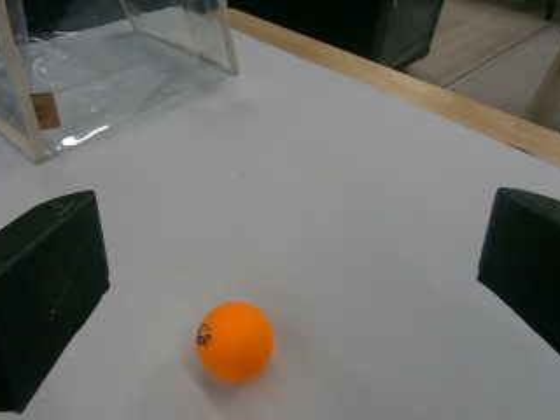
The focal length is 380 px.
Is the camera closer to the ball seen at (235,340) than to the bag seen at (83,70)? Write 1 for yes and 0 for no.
1

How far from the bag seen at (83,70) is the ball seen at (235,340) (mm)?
Just about 410mm.

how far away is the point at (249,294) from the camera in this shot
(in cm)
Somewhere near 24.4cm.

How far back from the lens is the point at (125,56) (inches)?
18.7in, roughly.

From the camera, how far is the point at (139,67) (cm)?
Maybe 45.7cm.

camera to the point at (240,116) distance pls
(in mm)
That's 392mm.

